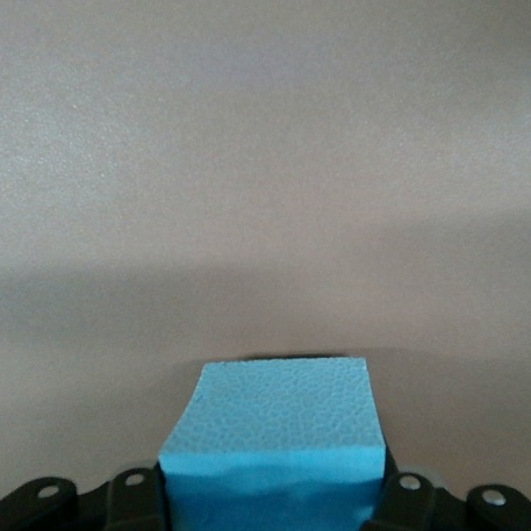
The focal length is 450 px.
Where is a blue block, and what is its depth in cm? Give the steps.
Location: (271, 459)
Edge pixels: (159, 457), (384, 457)
Span in the image = 384 − 159 = 225 px
Physical span ≈ 5.6 cm
Depth = focal length × physical span ÷ span in the image = 450 × 5.6 ÷ 225 = 11.2 cm
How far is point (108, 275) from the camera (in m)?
0.176
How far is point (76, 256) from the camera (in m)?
0.174
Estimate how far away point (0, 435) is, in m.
0.188
